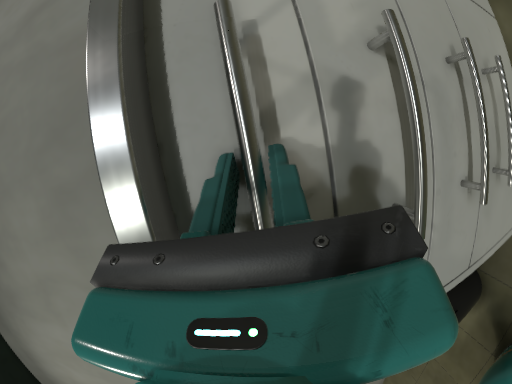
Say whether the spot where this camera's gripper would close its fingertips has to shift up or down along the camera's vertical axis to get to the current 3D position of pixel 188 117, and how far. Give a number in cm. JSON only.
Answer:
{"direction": "up", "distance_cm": 3.5}

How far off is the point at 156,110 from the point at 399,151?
0.22 m

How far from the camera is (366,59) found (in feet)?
0.54

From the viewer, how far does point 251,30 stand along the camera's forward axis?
0.15m

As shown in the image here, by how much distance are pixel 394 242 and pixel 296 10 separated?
20.4 cm

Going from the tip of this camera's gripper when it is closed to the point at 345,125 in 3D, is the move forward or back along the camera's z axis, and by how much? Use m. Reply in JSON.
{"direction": "forward", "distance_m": 0.022}

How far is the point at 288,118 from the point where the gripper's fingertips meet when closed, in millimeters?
47

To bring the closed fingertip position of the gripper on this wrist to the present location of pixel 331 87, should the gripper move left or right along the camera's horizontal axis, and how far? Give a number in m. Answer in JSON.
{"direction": "right", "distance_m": 0.065}

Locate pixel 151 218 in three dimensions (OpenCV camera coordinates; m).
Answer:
(-0.067, 0.017, 0.132)

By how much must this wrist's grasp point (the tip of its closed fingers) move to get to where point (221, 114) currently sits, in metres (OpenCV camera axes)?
(-0.024, -0.037, 0.009)

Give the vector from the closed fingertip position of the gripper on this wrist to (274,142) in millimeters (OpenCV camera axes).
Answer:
(16, -17, 17)

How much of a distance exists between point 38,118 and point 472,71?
1.17 m

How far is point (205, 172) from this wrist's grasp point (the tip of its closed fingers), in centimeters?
4.0

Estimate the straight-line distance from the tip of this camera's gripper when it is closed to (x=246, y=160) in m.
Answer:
0.03

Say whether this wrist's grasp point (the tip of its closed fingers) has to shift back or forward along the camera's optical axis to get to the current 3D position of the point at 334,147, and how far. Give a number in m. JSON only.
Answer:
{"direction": "forward", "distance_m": 0.024}

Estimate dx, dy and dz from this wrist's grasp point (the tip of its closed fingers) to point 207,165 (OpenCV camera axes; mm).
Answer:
(-35, 1, 14)

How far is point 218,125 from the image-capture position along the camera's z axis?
0.16m

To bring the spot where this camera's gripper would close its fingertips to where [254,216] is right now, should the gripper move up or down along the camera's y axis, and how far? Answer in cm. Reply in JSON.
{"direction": "down", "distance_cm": 3.6}

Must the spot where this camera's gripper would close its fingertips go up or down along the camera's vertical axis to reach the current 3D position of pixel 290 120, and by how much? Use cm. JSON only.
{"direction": "up", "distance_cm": 3.5}

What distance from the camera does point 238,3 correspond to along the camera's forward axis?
0.14 meters
